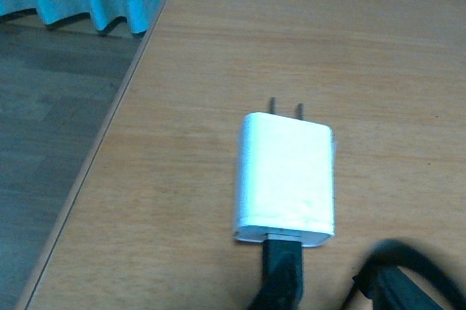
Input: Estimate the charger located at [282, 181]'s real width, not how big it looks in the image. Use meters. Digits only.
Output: 0.041
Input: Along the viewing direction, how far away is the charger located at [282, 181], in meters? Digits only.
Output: 0.157
